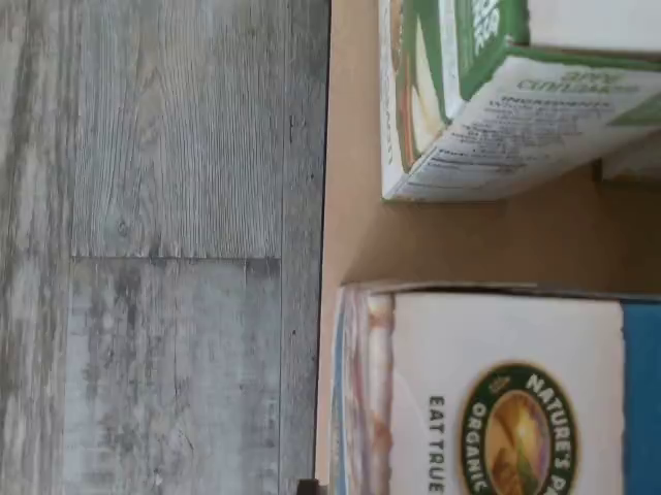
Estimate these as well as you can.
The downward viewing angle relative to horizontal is 85°.
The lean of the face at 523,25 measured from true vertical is 78°.
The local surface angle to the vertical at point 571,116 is 1°.
